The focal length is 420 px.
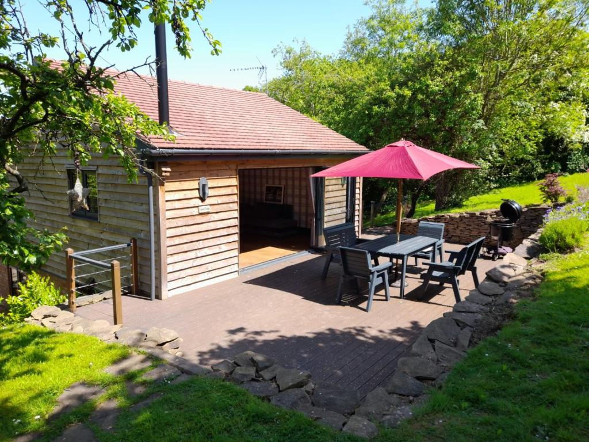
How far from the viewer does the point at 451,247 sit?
38.7 ft

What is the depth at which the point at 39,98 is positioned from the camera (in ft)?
14.0

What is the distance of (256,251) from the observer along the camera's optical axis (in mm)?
11469

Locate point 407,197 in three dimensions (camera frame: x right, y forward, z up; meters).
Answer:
(4.82, 18.08, 1.02)

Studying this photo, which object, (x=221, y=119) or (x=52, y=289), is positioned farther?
(x=221, y=119)

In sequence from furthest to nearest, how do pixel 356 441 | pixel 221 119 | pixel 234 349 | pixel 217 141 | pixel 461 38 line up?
pixel 461 38, pixel 221 119, pixel 217 141, pixel 234 349, pixel 356 441

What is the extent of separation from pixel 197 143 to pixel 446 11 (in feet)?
40.1

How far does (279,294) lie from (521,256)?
14.8 feet

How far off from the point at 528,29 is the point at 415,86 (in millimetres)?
4107

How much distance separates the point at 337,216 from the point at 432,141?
6.18 m

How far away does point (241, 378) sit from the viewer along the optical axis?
4.18 meters

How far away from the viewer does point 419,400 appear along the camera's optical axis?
12.0 feet

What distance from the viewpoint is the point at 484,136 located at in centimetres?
1496

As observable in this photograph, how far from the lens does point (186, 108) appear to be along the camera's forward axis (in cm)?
993

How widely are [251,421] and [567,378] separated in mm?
2751

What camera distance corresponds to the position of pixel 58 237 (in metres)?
4.44

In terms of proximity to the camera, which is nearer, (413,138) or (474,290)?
(474,290)

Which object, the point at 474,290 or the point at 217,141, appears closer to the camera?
the point at 474,290

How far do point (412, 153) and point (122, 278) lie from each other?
20.1 feet

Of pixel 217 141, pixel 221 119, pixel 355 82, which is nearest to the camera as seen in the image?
pixel 217 141

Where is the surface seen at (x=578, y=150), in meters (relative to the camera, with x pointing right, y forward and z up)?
(13.48, 20.14, 3.35)

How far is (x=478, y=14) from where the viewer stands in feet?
50.1

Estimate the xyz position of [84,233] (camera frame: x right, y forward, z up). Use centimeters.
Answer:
(-482, 975, -28)
